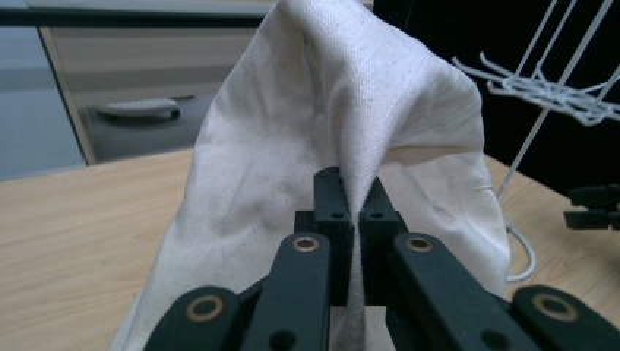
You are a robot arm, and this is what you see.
For this image, is the spot at [339, 243] less than 12 cm away from the camera? Yes or no?
yes
Give me the range from the camera to the spot at [133, 113]. In centimetres, please. Roughly is fine.
177 cm
Looking at this photo, what's the depth of the spot at [73, 299], in centimetres? Roughly is fine.
30 cm
In the actual world, the spot at [253, 120] is how far from the spot at [46, 328], in centimetres? Roughly is fine.
28 cm
Determine whether the spot at [12, 252] is positioned farther from the camera than the spot at [253, 120]. Yes or no?
yes
